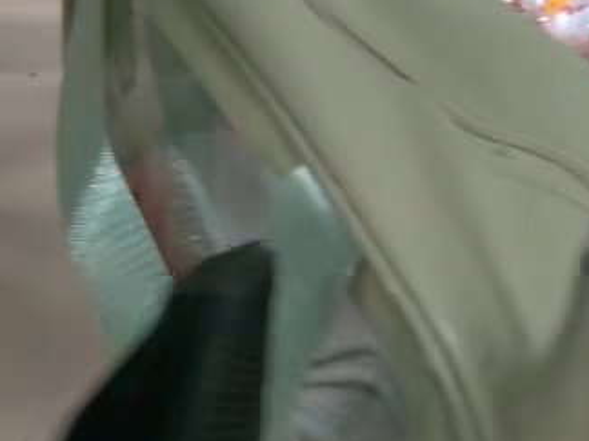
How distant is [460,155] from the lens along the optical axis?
4.62 inches

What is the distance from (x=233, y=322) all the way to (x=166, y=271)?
0.386ft

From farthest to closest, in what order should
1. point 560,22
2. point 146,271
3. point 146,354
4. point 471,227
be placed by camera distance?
1. point 560,22
2. point 146,271
3. point 471,227
4. point 146,354

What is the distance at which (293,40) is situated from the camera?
0.133 metres

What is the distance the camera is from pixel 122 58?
203 millimetres

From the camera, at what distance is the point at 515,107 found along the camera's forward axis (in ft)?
0.445

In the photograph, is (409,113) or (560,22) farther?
(560,22)

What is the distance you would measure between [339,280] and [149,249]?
10.4 centimetres

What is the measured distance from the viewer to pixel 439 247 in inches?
3.82

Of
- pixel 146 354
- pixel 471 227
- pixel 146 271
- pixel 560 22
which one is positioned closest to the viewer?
pixel 146 354

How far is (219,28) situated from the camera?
0.143m

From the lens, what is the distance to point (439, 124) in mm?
124

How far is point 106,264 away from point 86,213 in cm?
1.8

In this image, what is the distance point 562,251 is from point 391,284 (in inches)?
1.13

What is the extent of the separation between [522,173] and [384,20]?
5.4 cm

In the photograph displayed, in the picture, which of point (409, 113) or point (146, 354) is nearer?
point (146, 354)

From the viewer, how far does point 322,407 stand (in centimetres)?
11.5

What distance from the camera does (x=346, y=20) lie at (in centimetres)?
14.8

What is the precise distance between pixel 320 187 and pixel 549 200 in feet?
0.120

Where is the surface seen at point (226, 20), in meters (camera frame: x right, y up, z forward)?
(-0.013, 0.039, 0.142)

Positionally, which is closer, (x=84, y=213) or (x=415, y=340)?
(x=415, y=340)

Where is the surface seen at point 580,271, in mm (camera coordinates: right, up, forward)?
(41, -7, 100)

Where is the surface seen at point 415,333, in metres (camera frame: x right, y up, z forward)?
(0.015, -0.014, 0.089)
